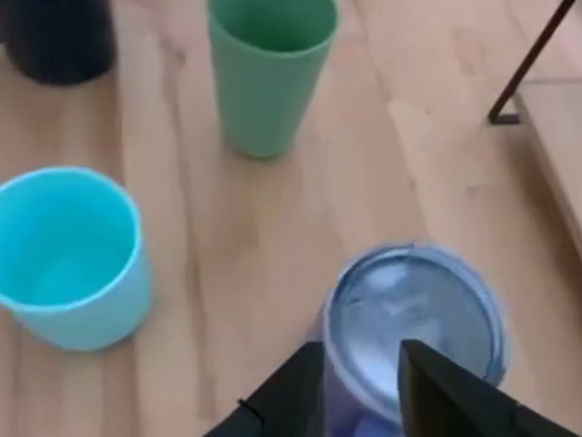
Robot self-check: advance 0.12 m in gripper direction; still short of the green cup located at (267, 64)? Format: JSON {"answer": true}
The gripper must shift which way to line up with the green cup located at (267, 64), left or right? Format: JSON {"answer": "left"}
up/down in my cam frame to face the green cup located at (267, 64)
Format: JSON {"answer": "up"}
